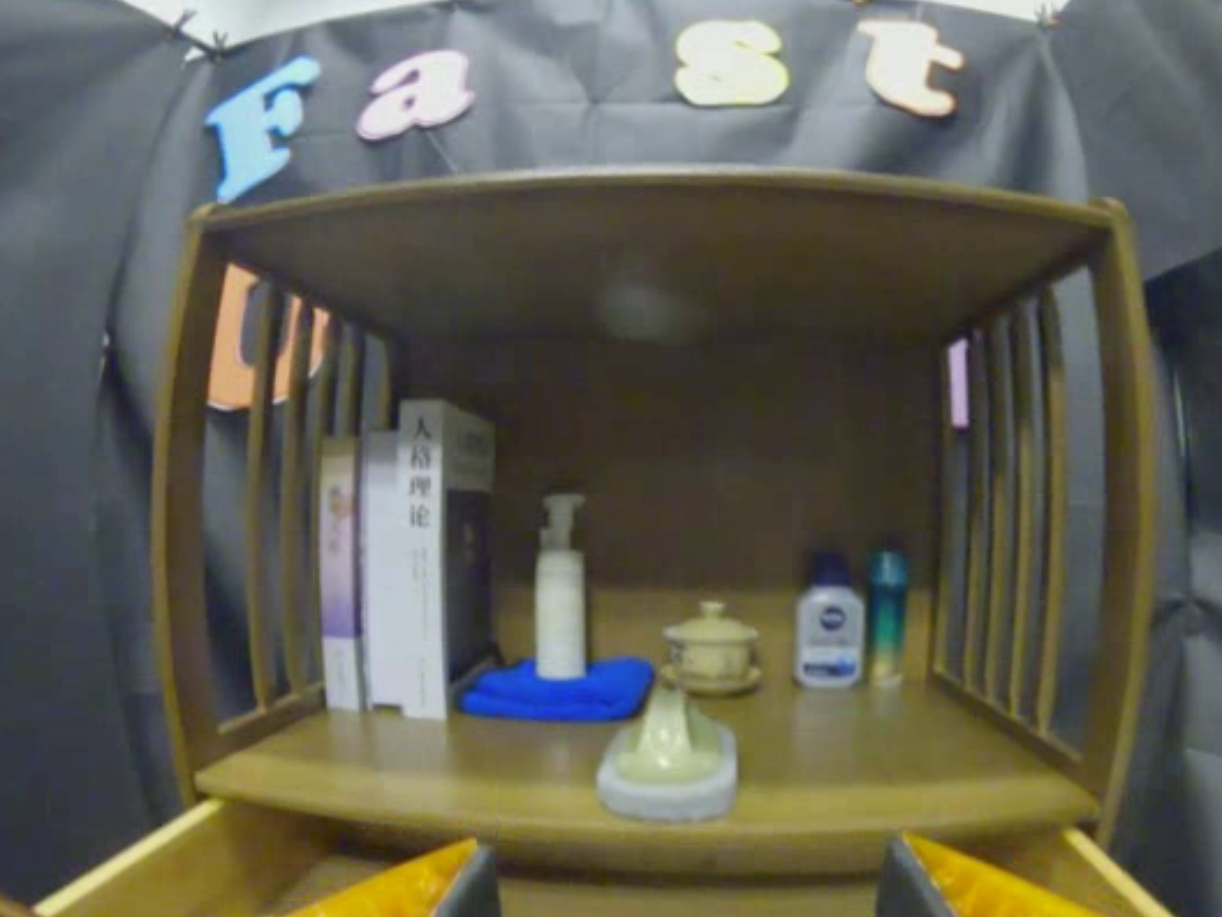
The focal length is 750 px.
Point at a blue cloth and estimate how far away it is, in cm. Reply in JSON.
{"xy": [521, 695], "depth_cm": 55.6}
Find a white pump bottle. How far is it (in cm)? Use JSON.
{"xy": [561, 568], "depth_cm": 64.9}
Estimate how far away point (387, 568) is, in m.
0.528
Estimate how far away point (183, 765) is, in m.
0.345
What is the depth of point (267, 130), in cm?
95.9
